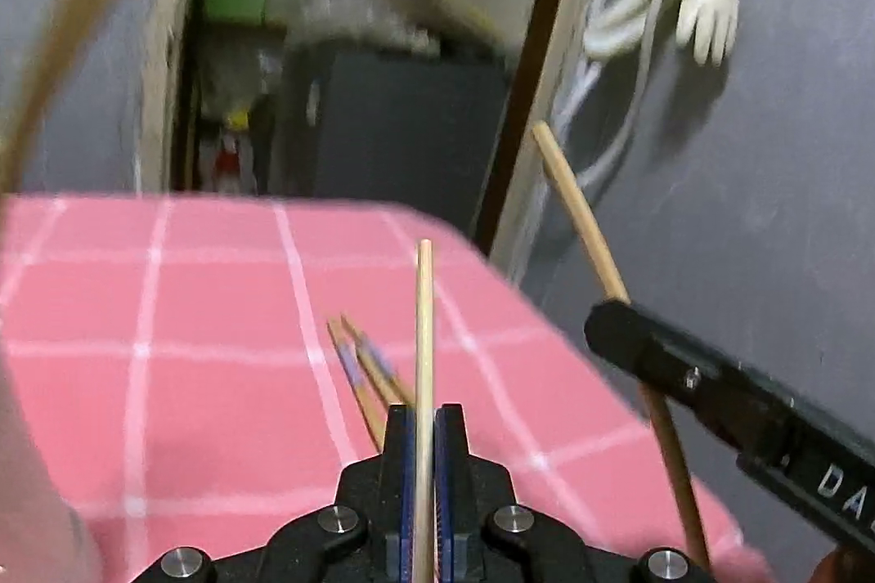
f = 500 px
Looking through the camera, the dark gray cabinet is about 1.13 m away.
